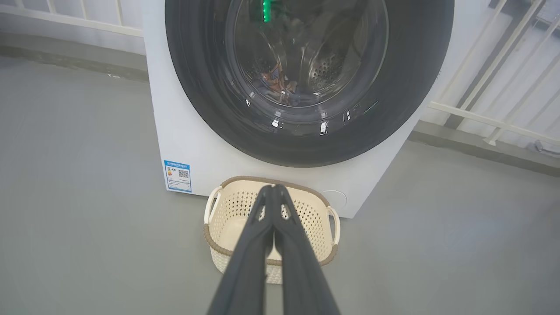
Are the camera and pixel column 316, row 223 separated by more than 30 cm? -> Yes
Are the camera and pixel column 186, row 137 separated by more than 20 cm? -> Yes
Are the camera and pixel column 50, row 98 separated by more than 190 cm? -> No
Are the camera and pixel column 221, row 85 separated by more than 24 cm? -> Yes
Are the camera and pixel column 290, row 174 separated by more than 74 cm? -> No
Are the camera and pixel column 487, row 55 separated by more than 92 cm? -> Yes
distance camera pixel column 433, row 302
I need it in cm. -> 52.5 cm
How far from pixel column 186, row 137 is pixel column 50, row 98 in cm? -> 86.0 cm
